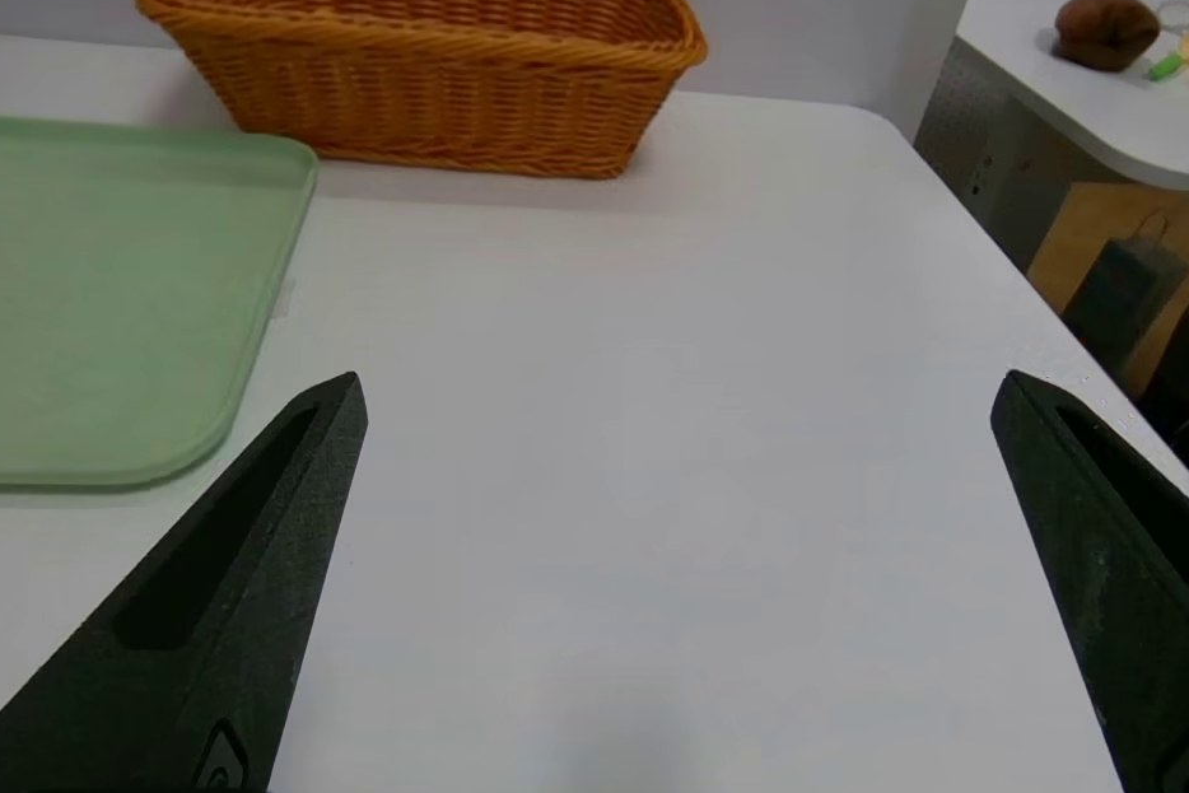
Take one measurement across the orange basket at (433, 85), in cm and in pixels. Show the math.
Actual size ≈ 25.3 cm
Edge pixels: (203, 75), (682, 75)
Apparent size = 682 − 203 = 479 px
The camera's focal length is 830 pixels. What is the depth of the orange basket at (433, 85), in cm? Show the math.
Depth = focal length × actual size / apparent size = 830 × 25.3 / 479 = 43.8 cm
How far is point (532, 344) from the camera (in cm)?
36.9
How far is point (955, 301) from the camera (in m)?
0.44
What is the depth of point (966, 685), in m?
0.26
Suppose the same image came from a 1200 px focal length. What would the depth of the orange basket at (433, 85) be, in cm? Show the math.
Depth = focal length × actual size / apparent size = 1200 × 25.3 / 479 = 63.4 cm
